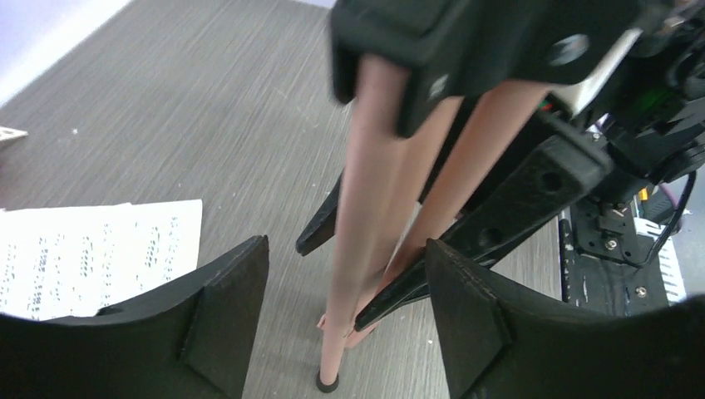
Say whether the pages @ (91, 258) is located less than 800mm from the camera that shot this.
yep
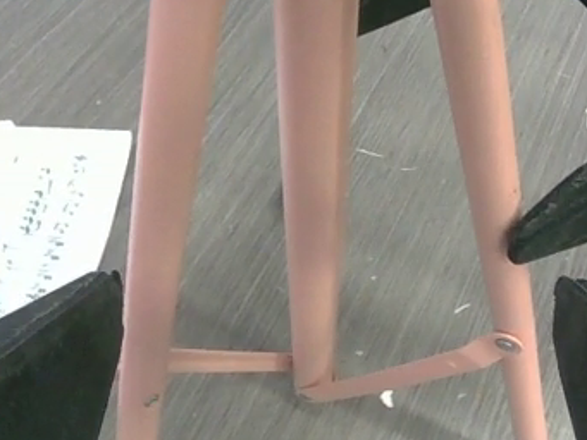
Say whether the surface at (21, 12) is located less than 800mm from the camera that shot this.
yep
